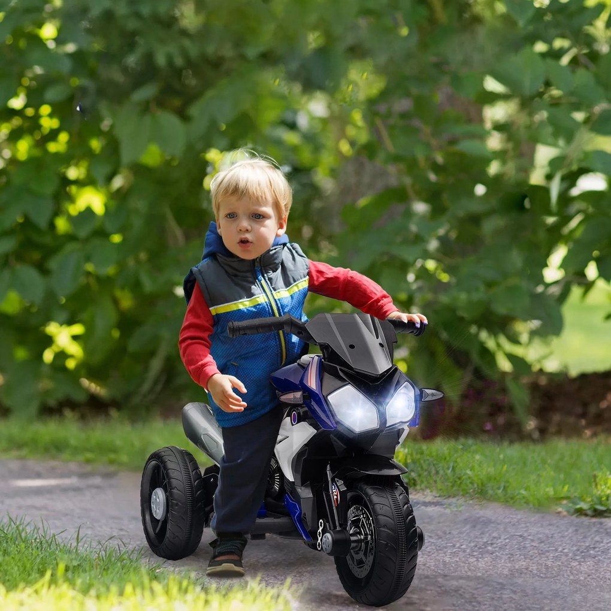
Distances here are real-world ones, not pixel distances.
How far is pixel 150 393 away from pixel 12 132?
7.48 ft

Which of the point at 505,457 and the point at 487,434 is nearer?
the point at 505,457

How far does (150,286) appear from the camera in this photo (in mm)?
11641

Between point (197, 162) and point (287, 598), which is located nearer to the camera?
point (287, 598)

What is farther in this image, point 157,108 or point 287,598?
point 157,108

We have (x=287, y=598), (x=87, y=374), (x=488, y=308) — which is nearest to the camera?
(x=287, y=598)

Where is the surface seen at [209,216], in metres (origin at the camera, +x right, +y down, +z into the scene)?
(-0.67, -0.62, 12.75)

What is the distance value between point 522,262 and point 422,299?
668 mm

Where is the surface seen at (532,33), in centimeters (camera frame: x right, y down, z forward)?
(134, -160, 1068)

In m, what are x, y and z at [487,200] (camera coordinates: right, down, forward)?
(1.09, -0.63, 10.89)

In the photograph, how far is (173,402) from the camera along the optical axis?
13711 millimetres

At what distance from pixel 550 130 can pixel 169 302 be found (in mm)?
2907

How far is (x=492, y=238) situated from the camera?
10992 millimetres

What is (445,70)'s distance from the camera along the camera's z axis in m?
11.1

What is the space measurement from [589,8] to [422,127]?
1.82m

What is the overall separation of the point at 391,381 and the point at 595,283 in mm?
5665

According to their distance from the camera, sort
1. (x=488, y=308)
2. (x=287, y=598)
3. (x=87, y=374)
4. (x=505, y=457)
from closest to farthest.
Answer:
(x=287, y=598)
(x=505, y=457)
(x=488, y=308)
(x=87, y=374)

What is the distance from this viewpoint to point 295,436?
6.19 meters

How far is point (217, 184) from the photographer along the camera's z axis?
6.33m

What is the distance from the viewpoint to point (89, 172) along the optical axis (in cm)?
1261

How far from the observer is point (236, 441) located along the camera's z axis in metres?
6.44

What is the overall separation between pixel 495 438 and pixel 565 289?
46.3 inches

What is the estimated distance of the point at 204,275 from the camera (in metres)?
6.34
